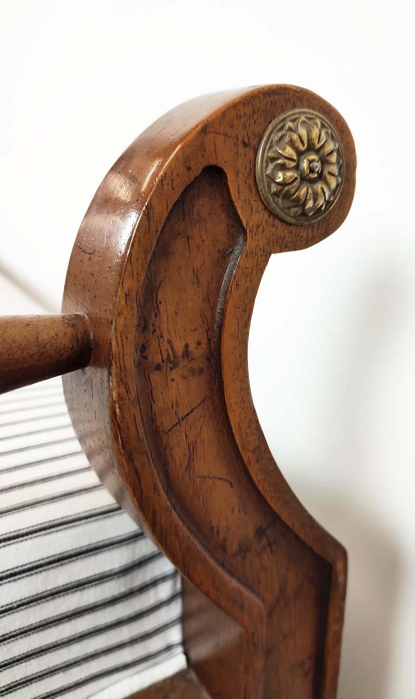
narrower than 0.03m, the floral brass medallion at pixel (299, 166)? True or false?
False.
